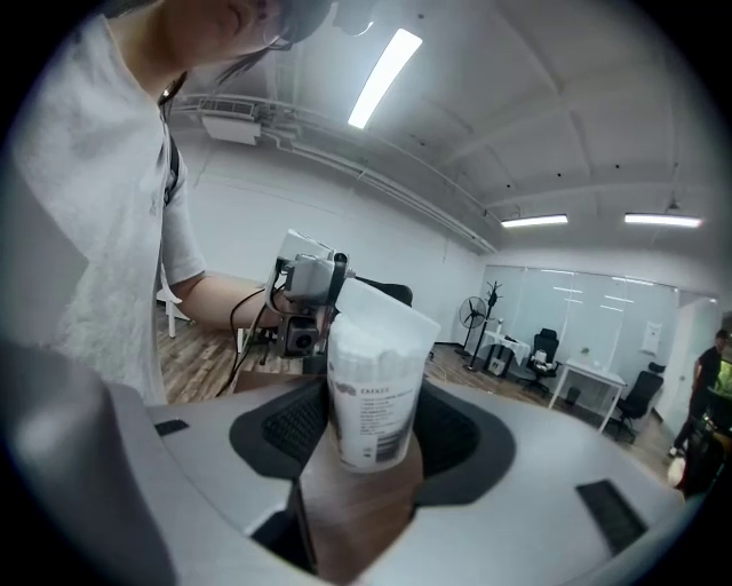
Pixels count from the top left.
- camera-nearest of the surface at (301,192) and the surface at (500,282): the surface at (301,192)
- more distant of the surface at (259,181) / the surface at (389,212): the surface at (389,212)
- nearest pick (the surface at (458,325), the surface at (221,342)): the surface at (221,342)
